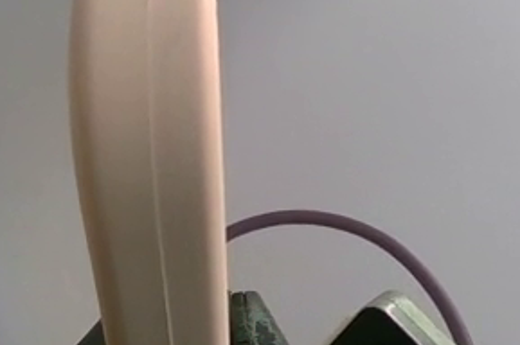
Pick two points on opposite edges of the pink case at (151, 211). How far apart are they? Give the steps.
Actual size ≈ 1.3 cm
Opposite edges: (83, 214), (223, 208)
Apparent size = √((223 − 83)² + (214 − 208)²) = 140 px
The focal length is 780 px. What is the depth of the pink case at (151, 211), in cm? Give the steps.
Depth = focal length × actual size / apparent size = 780 × 1.3 / 140 = 7.2 cm
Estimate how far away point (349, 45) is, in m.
0.824
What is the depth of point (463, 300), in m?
0.785
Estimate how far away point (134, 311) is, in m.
0.077
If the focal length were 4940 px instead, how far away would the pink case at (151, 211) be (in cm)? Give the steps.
Depth = focal length × actual size / apparent size = 4940 × 1.3 / 140 = 45.9 cm
